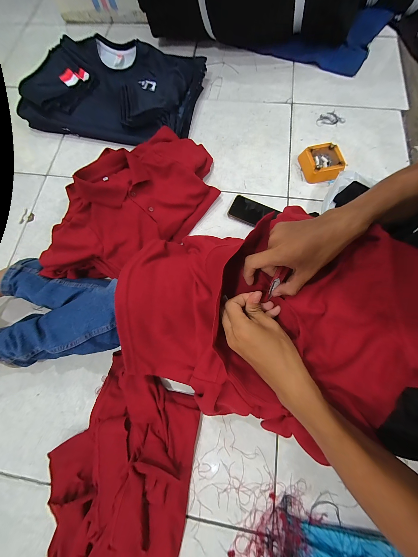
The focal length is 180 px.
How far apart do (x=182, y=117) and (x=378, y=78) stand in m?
0.730

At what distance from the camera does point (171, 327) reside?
1.018 ft

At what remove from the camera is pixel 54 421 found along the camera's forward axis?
16.69 inches

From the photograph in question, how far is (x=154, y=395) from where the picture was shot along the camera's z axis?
0.410 meters

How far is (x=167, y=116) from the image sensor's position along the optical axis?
1.853ft

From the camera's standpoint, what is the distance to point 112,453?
0.386 metres

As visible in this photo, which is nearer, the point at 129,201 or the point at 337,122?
the point at 129,201

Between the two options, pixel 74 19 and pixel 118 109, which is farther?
pixel 74 19

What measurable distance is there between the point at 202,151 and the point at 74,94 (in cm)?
48.3

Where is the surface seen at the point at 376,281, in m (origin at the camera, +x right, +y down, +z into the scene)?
(0.201, 0.004, 0.221)

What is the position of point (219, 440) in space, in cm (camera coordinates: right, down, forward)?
(2.3, 36.4, 41.4)

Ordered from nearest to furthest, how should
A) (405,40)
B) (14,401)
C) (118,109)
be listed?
1. (14,401)
2. (118,109)
3. (405,40)

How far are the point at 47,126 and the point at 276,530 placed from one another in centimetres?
124.1

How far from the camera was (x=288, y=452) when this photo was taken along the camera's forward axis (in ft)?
1.353

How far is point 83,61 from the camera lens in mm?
610

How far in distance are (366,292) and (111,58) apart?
3.313 ft

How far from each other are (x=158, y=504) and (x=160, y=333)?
0.353 m

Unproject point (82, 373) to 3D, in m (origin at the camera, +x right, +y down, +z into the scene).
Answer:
(-0.313, 0.236, 0.456)

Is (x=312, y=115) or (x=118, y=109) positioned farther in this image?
(x=312, y=115)

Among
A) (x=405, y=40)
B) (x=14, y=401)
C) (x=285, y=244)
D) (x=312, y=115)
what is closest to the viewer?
(x=285, y=244)

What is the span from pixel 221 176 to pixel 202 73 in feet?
1.453

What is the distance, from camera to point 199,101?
0.685m

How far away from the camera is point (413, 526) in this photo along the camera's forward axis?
173 mm
